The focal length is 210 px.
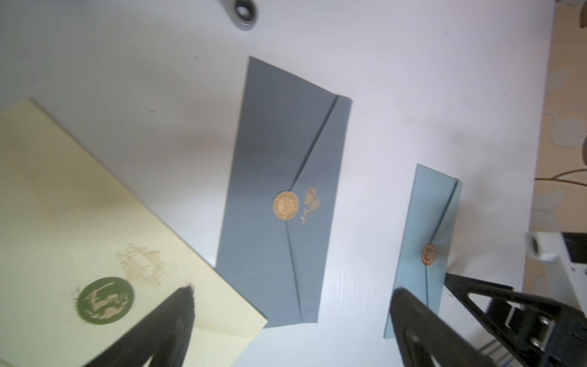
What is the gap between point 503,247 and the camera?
1.315 ft

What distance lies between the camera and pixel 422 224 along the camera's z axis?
28.1cm

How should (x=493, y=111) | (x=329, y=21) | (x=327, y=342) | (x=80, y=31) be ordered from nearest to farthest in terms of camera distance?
(x=80, y=31), (x=329, y=21), (x=327, y=342), (x=493, y=111)

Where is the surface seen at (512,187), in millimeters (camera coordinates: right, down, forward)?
(434, 7, 403)

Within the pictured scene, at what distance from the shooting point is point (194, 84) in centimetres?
15.5

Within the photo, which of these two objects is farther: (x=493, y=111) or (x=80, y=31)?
(x=493, y=111)

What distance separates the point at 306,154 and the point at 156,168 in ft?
0.403

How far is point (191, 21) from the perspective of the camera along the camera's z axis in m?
0.151

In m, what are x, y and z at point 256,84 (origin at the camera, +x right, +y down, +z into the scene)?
(-0.030, -0.078, 0.173)

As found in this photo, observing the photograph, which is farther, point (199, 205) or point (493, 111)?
point (493, 111)

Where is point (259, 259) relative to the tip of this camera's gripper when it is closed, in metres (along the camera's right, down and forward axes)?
(-0.031, 0.014, 0.090)

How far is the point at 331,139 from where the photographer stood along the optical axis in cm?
20.8

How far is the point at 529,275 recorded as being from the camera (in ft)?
1.628

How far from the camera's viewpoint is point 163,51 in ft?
0.477

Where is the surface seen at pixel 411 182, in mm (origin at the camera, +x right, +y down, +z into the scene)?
(154, -1, 266)

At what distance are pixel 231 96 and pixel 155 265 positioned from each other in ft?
0.442

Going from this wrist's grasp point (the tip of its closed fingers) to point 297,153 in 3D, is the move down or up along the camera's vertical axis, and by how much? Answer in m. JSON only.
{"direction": "up", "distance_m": 0.076}

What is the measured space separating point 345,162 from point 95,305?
0.750ft

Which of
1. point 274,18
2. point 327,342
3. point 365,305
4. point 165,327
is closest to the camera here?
point 165,327

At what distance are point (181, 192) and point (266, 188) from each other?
6.7 cm

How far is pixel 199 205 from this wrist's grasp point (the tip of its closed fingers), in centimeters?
10.6

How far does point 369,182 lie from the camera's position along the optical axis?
0.234 m

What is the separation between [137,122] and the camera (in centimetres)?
14.3

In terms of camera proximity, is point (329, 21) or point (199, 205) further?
point (329, 21)

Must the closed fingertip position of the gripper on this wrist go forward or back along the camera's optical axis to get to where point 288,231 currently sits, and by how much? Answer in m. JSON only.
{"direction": "forward", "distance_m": 0.100}

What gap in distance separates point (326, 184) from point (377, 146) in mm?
80

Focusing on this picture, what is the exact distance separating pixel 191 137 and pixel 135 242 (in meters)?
0.081
